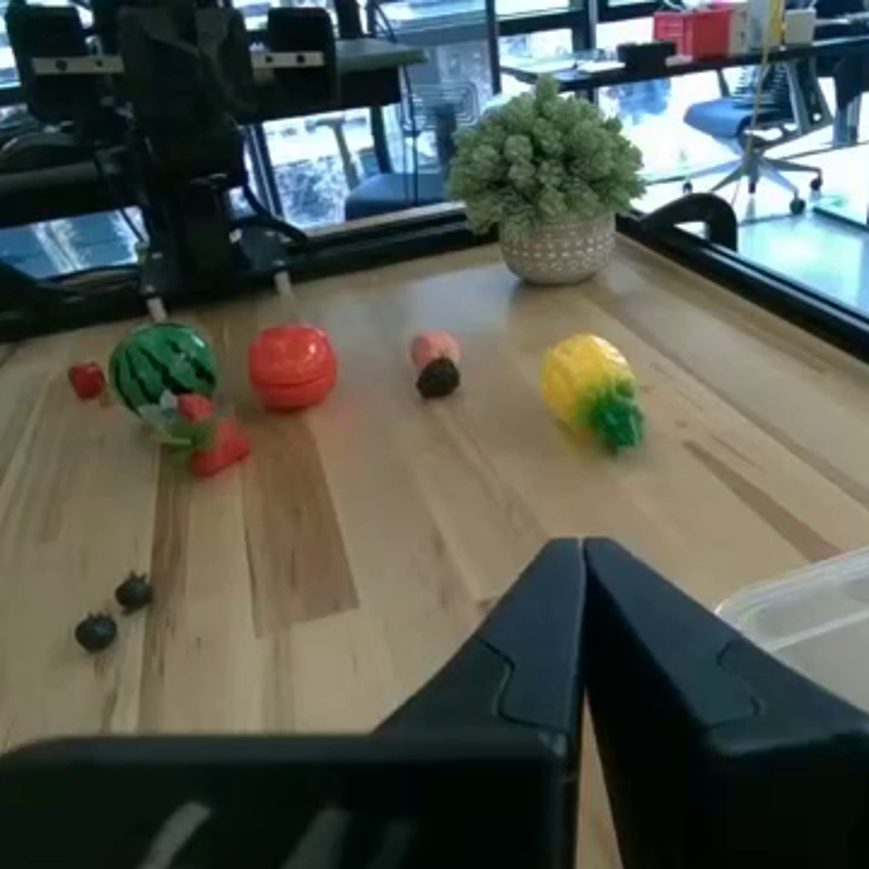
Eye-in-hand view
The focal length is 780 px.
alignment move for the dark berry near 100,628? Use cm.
Left: 17.9 cm; down: 13.1 cm.
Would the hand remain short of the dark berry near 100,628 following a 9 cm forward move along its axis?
Yes.
